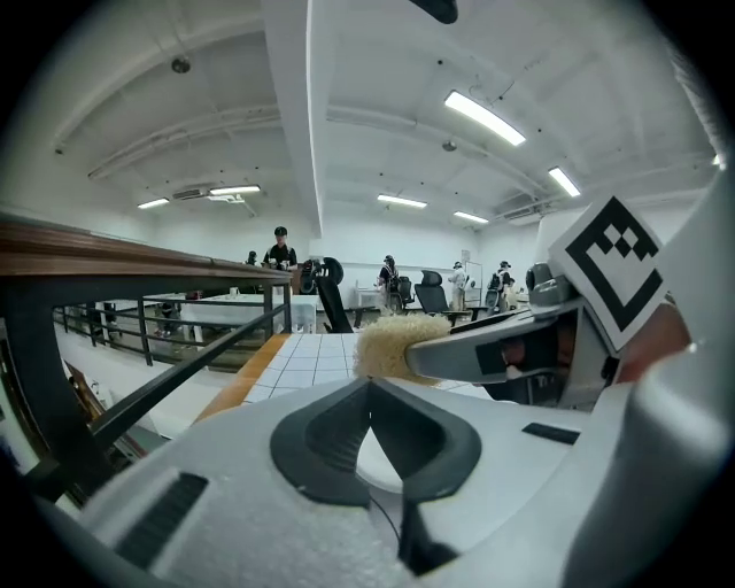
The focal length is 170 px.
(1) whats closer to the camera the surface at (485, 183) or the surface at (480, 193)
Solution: the surface at (485, 183)
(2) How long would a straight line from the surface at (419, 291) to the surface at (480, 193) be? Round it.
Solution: around 416 cm
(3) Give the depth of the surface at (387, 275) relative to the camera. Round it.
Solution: around 377 cm
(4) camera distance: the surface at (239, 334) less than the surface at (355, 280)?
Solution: yes
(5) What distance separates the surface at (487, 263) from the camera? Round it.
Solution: around 540 cm
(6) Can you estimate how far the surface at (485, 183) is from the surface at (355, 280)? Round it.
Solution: around 426 cm
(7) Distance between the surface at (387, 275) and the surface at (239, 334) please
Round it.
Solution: around 342 cm
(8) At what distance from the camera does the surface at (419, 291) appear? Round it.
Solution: around 173 cm
